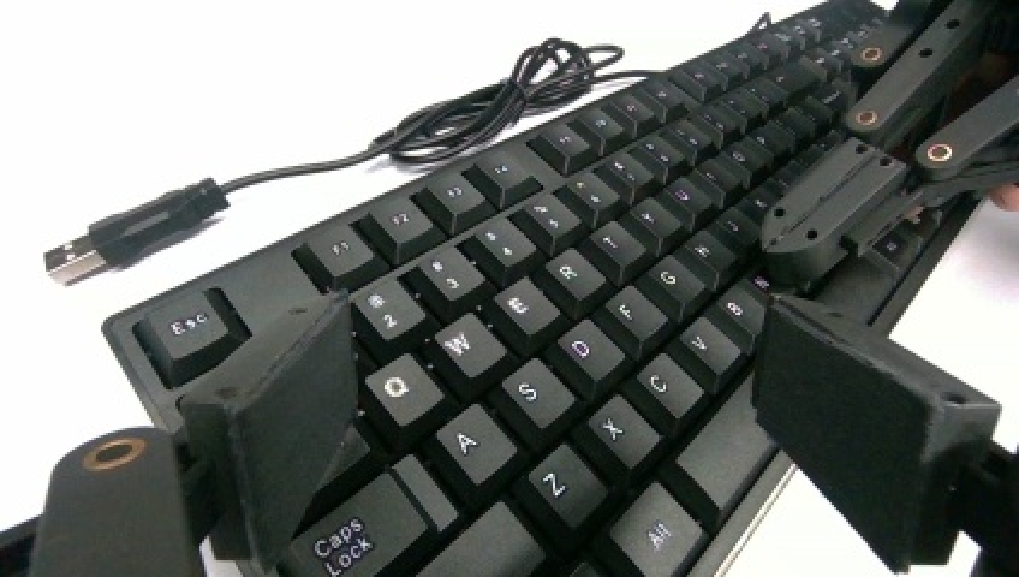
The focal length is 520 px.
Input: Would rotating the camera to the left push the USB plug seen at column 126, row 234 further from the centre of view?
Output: No.
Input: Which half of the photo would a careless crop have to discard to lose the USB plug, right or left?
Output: Left.
